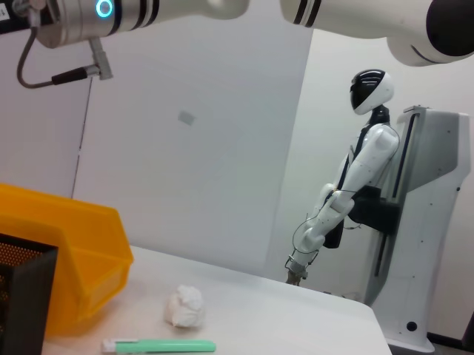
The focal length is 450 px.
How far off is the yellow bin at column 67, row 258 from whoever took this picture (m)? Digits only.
0.434
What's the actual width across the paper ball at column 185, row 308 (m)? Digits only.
0.045
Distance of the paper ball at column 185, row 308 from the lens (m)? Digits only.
0.539
